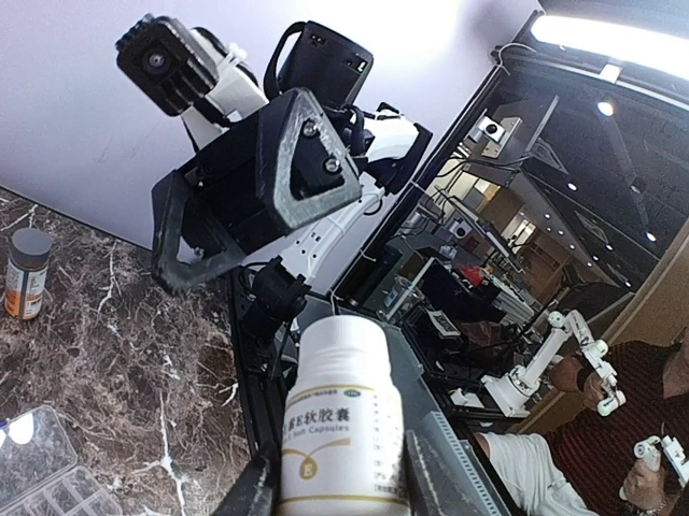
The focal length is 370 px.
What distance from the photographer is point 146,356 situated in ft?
1.465

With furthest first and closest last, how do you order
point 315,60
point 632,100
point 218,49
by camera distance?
point 632,100 > point 315,60 > point 218,49

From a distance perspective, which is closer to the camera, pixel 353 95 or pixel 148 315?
pixel 353 95

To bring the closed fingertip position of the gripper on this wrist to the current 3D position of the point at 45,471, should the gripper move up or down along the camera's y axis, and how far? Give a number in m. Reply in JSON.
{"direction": "down", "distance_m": 0.149}

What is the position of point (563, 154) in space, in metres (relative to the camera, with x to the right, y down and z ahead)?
(3.022, -1.395, 4.121)

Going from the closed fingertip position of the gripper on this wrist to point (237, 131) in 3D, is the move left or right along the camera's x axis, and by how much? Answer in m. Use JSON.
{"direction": "left", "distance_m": 0.055}

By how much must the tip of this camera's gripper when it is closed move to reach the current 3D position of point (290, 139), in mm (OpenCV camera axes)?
(-22, -105, 58)

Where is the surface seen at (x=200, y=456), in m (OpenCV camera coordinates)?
(-0.159, 0.232, 0.374)

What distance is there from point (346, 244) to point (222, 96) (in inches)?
26.86

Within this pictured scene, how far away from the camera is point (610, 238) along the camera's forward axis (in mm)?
4137

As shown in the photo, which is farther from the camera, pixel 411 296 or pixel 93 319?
pixel 411 296

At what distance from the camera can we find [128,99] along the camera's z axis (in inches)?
21.57

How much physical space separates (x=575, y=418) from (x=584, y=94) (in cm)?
88.6

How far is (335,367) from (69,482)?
34.1cm

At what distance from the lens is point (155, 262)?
0.139m

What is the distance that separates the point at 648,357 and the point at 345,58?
1.112 meters

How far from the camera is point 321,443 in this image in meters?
0.078

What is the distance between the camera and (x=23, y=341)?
324 millimetres

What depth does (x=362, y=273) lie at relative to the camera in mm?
904

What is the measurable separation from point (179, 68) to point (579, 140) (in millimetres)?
4797

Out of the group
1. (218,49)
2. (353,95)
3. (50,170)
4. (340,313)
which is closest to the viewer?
(218,49)

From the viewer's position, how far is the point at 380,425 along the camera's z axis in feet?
0.272

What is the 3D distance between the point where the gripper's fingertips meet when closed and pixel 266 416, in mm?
447

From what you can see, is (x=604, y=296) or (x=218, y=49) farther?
(x=604, y=296)

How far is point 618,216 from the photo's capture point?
150.09 inches

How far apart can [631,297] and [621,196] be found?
8.322 ft

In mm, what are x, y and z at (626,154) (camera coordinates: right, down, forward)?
(3186, -1155, 3067)
